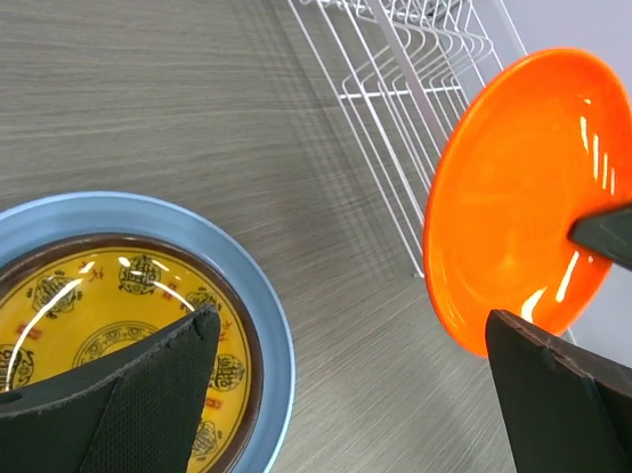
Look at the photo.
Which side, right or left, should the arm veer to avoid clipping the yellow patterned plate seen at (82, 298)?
Right.
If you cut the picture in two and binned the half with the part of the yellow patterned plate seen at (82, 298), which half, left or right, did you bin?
Left.
